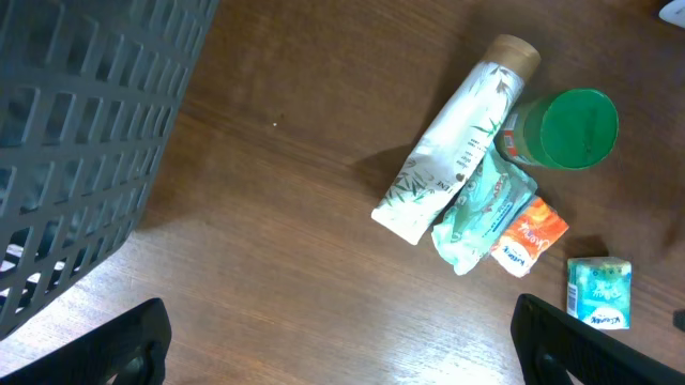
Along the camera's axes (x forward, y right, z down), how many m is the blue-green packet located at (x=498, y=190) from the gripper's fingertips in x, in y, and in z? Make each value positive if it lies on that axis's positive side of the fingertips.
(0.233, 0.148, -0.036)
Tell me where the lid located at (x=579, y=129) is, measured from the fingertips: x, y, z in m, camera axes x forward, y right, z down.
(0.185, 0.193, -0.085)
